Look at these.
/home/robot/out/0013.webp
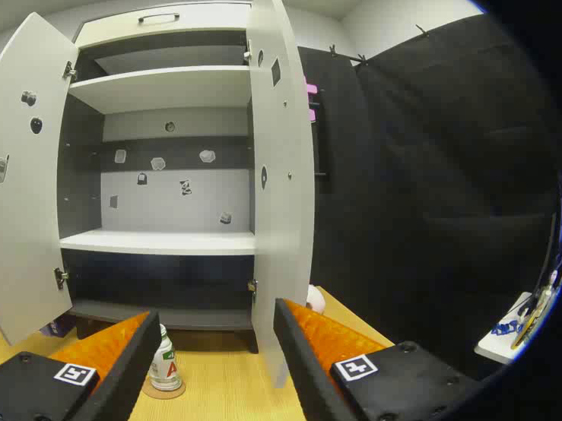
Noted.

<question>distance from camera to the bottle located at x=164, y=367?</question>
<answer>35.5 cm</answer>
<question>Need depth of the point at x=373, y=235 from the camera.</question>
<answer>123.8 cm</answer>
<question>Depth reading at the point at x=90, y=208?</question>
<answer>58.4 cm</answer>
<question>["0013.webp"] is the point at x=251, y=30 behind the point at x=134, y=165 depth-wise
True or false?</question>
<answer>False</answer>
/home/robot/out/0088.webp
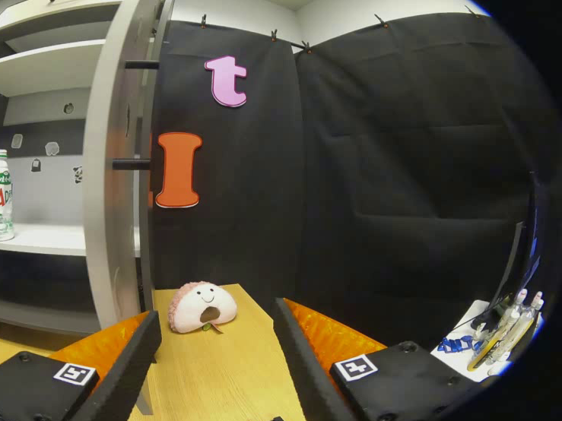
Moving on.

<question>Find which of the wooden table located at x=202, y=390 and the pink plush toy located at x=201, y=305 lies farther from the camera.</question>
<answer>The pink plush toy</answer>
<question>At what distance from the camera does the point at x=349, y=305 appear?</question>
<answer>104.0 cm</answer>
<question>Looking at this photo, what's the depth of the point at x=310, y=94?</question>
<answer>113.3 cm</answer>
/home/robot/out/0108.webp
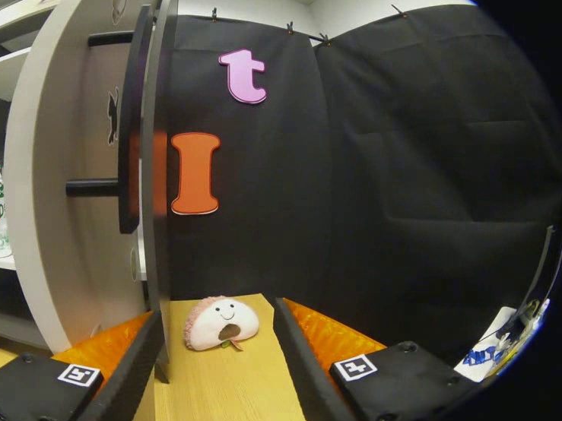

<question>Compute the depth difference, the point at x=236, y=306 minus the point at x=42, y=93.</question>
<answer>58.2 cm</answer>
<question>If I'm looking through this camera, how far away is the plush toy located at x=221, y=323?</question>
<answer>57.6 cm</answer>
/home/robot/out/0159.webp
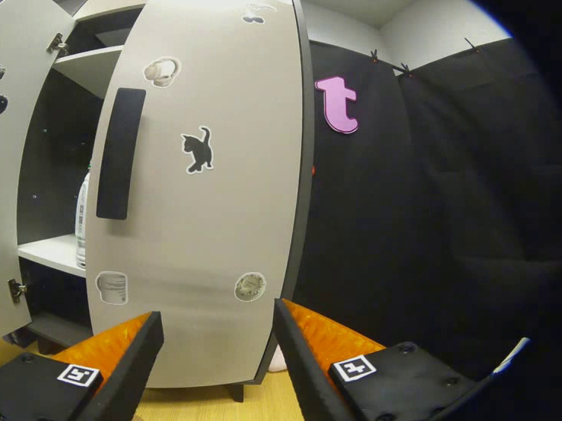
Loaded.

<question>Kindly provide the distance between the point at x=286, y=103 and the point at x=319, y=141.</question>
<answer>65.4 cm</answer>
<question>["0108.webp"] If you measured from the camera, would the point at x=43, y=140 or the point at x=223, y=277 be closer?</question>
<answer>The point at x=43, y=140</answer>
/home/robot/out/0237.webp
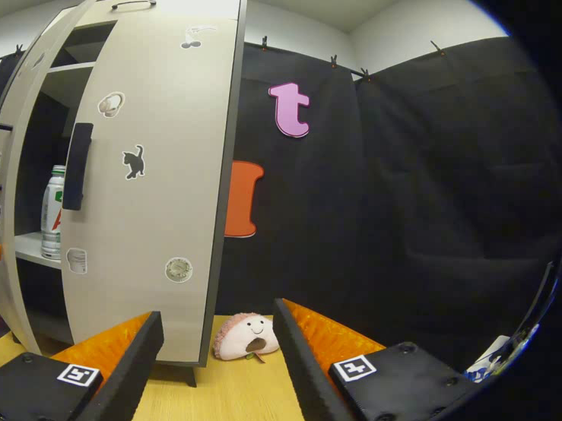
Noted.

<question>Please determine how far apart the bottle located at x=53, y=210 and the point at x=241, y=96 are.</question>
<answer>92.4 cm</answer>
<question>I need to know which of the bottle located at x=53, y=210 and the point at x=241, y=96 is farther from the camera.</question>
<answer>The point at x=241, y=96</answer>
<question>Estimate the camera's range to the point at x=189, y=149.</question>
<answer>36.6 cm</answer>
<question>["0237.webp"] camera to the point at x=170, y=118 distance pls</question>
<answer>35.0 cm</answer>
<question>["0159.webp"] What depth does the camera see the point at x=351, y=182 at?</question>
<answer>97.7 cm</answer>
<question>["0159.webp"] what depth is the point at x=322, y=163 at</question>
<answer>95.2 cm</answer>
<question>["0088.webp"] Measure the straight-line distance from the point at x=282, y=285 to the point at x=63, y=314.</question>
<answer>100.6 cm</answer>
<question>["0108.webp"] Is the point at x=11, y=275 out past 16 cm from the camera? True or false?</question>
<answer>True</answer>
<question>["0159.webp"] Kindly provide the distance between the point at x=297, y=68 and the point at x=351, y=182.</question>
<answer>70.3 cm</answer>
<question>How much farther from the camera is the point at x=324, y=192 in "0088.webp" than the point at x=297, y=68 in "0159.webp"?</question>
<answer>79.6 cm</answer>
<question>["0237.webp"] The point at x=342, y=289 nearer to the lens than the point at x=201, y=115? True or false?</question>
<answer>False</answer>
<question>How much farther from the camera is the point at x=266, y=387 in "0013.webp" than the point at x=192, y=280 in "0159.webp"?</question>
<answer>16.4 cm</answer>
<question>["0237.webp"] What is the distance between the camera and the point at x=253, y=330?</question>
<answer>64.2 cm</answer>
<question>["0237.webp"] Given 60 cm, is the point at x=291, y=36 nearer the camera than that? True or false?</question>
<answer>False</answer>
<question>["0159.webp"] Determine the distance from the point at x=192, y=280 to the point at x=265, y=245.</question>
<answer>11.1 cm</answer>
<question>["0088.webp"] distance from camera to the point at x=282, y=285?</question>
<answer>120.5 cm</answer>
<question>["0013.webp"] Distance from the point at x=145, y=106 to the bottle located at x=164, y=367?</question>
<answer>87.5 cm</answer>
